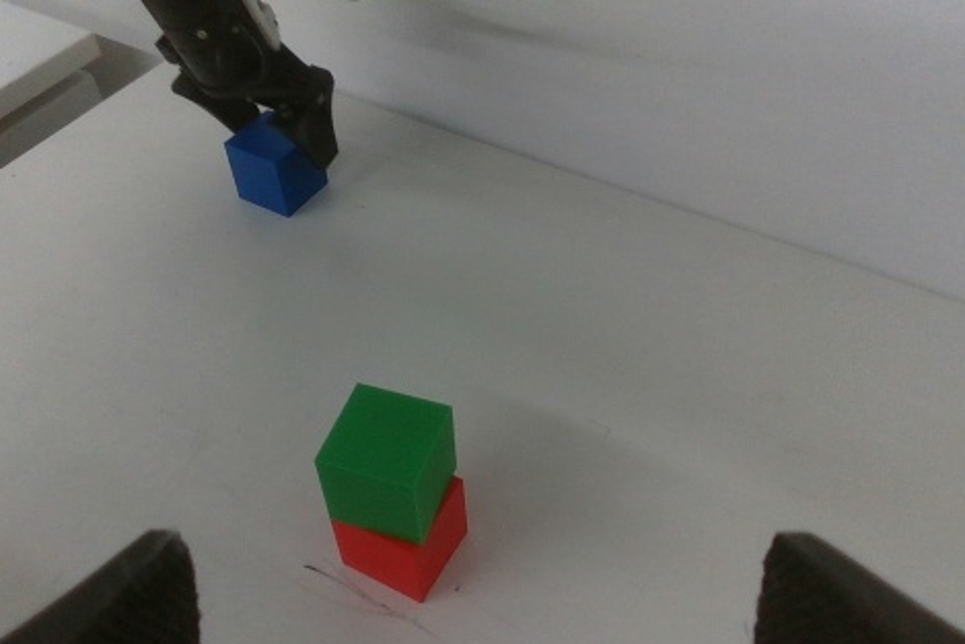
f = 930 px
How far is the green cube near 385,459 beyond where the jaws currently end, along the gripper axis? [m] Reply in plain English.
Only counting the approach direction, the green cube near 385,459 is forward of the fingertip plane by 0.272m.
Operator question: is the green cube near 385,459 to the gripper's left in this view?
yes
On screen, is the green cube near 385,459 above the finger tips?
Yes.
